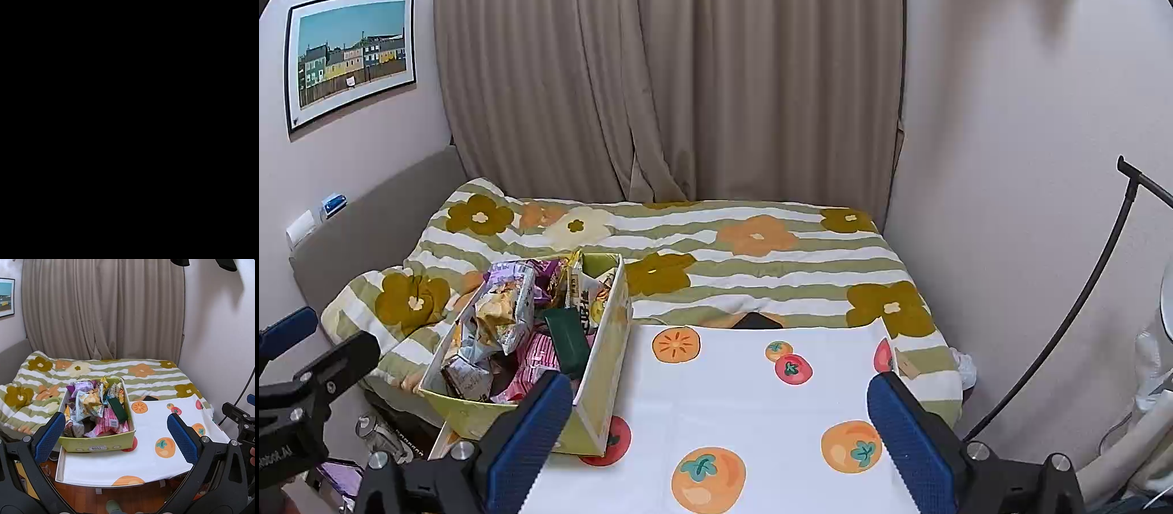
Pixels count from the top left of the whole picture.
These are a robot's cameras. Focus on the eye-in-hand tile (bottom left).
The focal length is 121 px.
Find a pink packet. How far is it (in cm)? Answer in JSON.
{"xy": [110, 422], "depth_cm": 36.4}
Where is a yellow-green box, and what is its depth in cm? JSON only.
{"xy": [97, 446], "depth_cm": 33.5}
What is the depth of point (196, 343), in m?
1.181
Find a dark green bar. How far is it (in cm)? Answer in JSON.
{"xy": [118, 411], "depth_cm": 39.1}
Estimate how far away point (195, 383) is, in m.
1.266
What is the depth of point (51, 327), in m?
1.378
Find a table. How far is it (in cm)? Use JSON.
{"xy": [148, 463], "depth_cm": 32.8}
